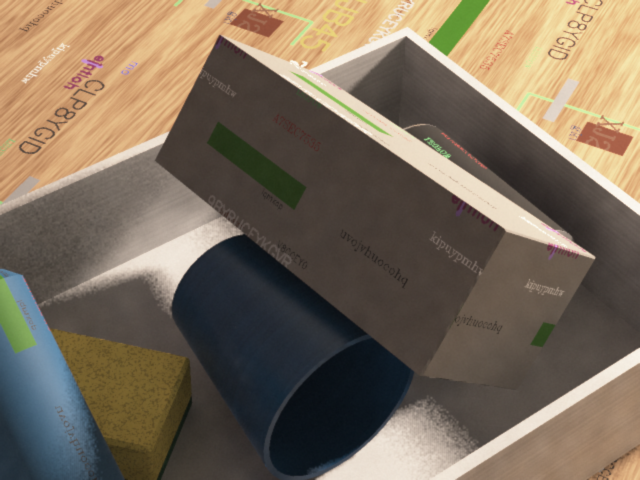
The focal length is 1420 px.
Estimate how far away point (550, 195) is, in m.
0.771
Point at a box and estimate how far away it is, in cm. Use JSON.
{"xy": [373, 218], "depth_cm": 62.8}
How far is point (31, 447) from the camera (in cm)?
58.6
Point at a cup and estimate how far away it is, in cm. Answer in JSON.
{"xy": [276, 350], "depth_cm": 63.6}
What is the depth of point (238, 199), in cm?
68.1
